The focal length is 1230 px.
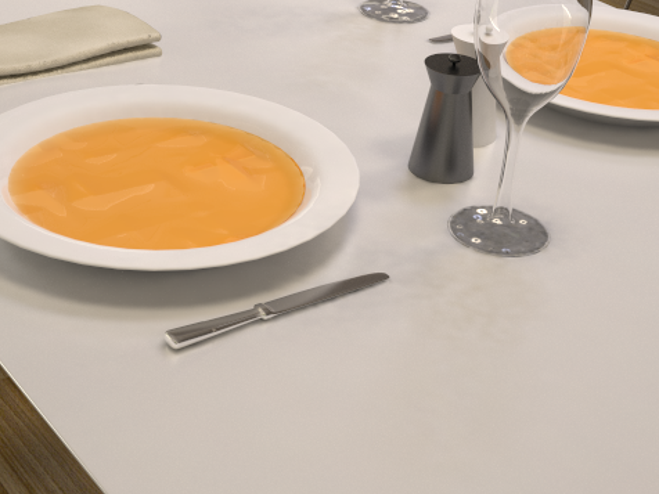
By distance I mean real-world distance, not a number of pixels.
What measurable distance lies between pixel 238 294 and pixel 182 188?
0.43ft

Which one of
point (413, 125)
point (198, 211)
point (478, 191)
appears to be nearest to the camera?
point (198, 211)

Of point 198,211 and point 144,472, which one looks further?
point 198,211

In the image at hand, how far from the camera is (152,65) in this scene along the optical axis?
1243 mm

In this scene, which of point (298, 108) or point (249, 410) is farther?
point (298, 108)

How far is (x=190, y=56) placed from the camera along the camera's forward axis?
1.27m

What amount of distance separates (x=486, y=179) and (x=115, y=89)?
0.34 meters

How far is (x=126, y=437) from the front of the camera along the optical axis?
0.74 meters

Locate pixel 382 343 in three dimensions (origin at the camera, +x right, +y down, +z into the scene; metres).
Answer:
(0.04, 0.07, 0.85)

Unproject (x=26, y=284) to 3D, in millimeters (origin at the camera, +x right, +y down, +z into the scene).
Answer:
(-214, 26, 880)

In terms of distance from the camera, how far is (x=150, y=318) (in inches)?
33.6

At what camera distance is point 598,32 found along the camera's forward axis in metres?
1.37

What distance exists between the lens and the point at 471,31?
111 cm

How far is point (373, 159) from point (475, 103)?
0.36 ft

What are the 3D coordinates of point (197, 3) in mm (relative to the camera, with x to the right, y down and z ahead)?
(-152, -281, 1411)

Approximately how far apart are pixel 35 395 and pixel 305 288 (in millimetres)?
218

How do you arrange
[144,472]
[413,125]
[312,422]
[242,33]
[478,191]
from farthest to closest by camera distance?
[242,33] > [413,125] > [478,191] > [312,422] > [144,472]

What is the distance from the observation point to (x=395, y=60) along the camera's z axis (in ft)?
4.28

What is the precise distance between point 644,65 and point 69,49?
597 millimetres

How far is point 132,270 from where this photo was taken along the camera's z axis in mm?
905

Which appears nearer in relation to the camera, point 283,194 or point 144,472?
point 144,472

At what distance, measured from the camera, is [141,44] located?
4.16ft

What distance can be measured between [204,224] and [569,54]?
0.99 feet
